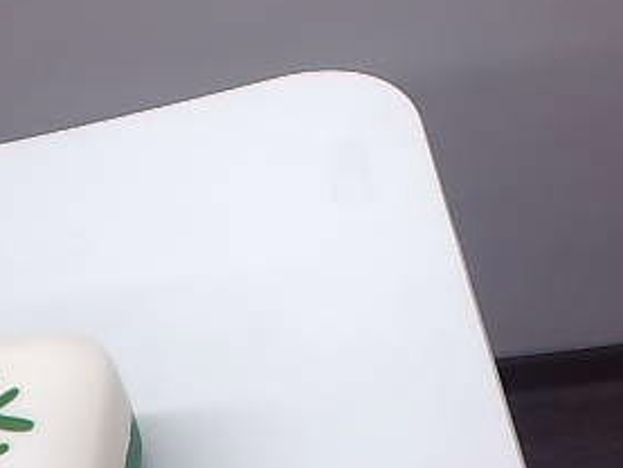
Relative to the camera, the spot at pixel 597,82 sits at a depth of 35 inches.
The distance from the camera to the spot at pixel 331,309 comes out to 15 inches.
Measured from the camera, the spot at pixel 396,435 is 13 inches away.
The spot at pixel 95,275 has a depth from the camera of 16 inches.
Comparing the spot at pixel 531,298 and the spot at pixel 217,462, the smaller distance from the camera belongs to the spot at pixel 217,462.
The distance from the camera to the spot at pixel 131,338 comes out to 15 inches.
